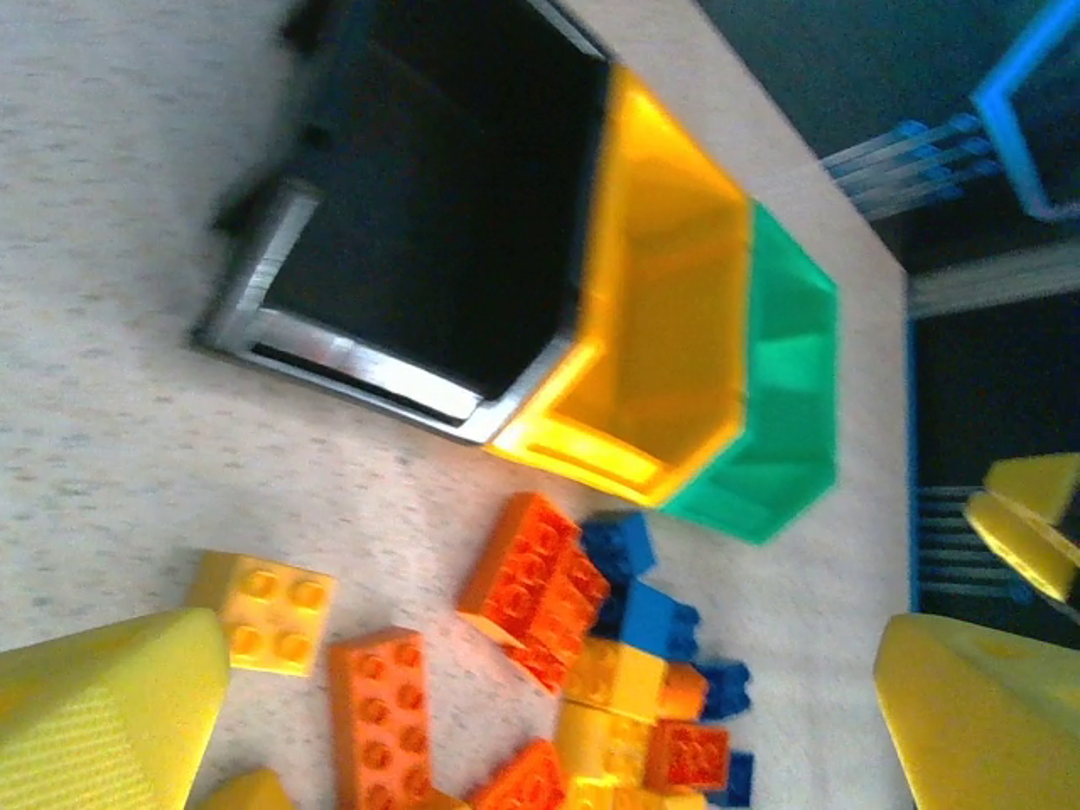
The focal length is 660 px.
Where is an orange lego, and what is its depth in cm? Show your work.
Pixel: (377, 670)
Opposite edges: (333, 722), (425, 716)
Size in pixels = √((425 − 333)² + (722 − 716)²) = 92 px
True size ≈ 3.4 cm
Depth = focal length × true size ÷ size in pixels = 660 × 3.4 ÷ 92 = 24.4 cm
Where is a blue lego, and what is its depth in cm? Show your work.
Pixel: (616, 540)
Opposite edges: (609, 513), (627, 582)
Size in pixels = √((627 − 609)² + (582 − 513)²) = 71 px
True size ≈ 3.6 cm
Depth = focal length × true size ÷ size in pixels = 660 × 3.6 ÷ 71 = 33.5 cm
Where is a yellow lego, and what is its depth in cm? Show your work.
Pixel: (272, 606)
Opposite edges: (188, 600), (323, 629)
Size in pixels = √((323 − 188)² + (629 − 600)²) = 138 px
True size ≈ 4.5 cm
Depth = focal length × true size ÷ size in pixels = 660 × 4.5 ÷ 138 = 21.5 cm
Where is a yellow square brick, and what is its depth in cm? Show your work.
Pixel: (616, 679)
Opposite edges: (574, 665), (660, 690)
Size in pixels = √((660 − 574)² + (690 − 665)²) = 90 px
True size ≈ 4.7 cm
Depth = focal length × true size ÷ size in pixels = 660 × 4.7 ÷ 90 = 34.5 cm
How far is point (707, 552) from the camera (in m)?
0.44
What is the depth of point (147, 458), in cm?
21.6
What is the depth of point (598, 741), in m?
0.32
